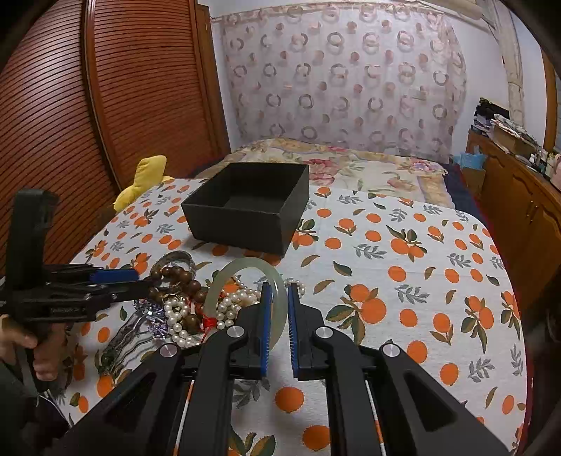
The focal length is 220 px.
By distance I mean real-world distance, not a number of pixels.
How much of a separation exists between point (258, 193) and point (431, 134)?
6.498 feet

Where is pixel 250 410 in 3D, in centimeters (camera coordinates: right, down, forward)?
(-2.1, 12.7, 11.9)

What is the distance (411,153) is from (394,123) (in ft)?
1.066

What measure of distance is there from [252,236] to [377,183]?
0.881 m

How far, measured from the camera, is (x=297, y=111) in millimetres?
1819

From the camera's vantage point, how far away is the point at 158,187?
441 millimetres

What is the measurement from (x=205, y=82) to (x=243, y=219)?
126.8 cm

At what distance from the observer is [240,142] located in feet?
7.343

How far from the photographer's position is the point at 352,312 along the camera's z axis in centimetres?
17.7

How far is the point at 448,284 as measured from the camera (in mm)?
176

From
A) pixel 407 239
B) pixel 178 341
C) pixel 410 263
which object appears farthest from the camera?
pixel 407 239

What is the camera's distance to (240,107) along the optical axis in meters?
1.957

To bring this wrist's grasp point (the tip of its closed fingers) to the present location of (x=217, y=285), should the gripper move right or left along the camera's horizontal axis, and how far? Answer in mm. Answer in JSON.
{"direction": "left", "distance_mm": 46}

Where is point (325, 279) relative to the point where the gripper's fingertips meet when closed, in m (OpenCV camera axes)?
(0.045, 0.006, 0.079)

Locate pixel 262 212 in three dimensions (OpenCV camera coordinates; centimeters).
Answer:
(-1.6, -2.3, 20.5)

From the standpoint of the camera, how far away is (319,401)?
121 millimetres

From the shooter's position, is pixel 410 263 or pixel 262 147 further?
pixel 262 147

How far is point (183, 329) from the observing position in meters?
0.170

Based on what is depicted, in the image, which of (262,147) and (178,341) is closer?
(178,341)

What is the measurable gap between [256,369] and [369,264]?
0.183 m

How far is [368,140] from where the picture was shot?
5.788ft

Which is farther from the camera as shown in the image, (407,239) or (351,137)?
(351,137)

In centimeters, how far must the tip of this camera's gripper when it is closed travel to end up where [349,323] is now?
8.0

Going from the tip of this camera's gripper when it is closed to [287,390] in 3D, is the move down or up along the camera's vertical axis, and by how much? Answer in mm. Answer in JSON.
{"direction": "down", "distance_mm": 77}

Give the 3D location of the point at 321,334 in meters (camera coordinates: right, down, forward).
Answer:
(0.017, 0.038, 0.077)

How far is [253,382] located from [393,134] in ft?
6.934

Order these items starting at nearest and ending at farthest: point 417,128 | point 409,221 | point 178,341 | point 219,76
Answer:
point 178,341, point 409,221, point 417,128, point 219,76
